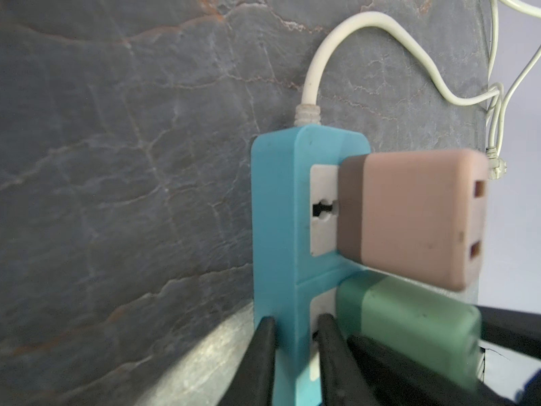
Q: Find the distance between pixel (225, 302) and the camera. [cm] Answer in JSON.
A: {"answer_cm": 10}
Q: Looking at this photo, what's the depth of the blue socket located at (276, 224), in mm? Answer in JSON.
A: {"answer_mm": 88}
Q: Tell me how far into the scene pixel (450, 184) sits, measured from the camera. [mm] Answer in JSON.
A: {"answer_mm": 58}
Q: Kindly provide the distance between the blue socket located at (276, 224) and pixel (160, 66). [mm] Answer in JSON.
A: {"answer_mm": 66}
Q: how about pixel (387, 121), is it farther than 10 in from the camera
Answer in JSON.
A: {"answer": false}
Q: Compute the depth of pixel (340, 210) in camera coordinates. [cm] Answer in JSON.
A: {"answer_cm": 9}
